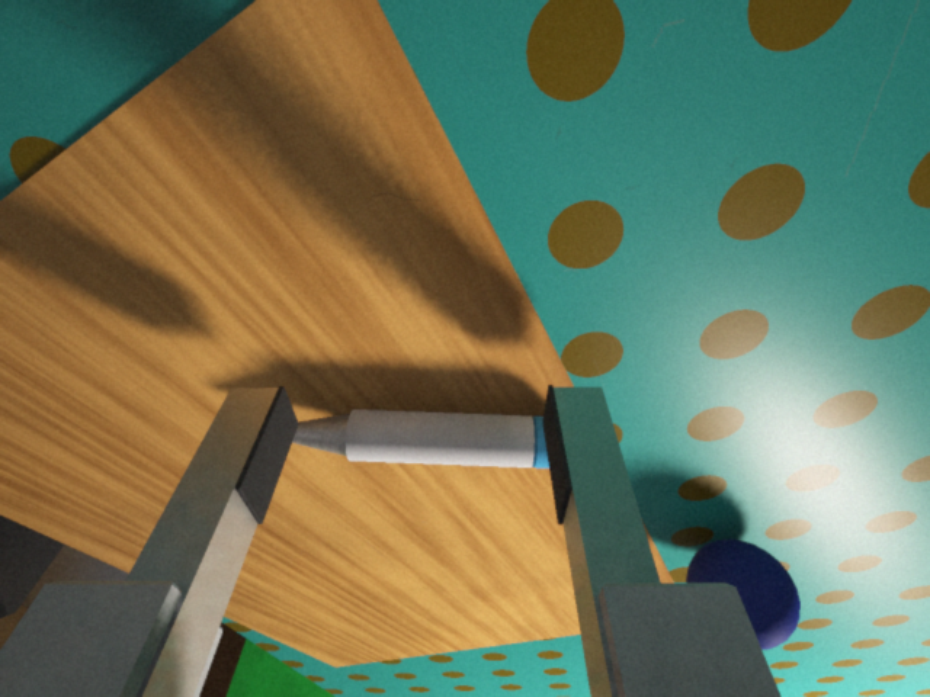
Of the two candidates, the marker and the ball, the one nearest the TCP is the marker.
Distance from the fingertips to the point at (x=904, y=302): 13 centimeters.
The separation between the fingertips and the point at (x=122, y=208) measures 8 centimeters.
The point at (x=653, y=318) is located 7 centimeters from the end effector's fingertips.
